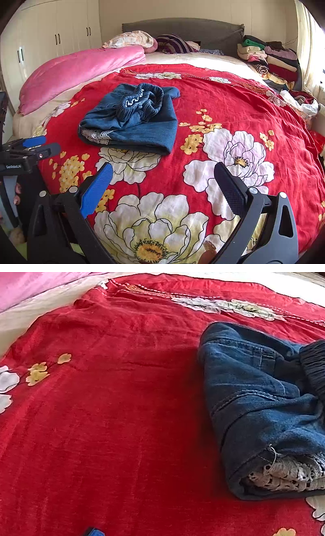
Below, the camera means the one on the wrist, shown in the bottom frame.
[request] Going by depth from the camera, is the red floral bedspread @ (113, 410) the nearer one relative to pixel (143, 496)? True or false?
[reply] false
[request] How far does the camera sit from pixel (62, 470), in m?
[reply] 0.192 m
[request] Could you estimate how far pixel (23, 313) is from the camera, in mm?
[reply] 497 mm
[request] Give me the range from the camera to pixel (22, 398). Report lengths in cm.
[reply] 25.0 cm
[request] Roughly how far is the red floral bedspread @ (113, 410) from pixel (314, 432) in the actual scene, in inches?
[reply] 6.4 in
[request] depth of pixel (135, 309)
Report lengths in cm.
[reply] 43.3 cm
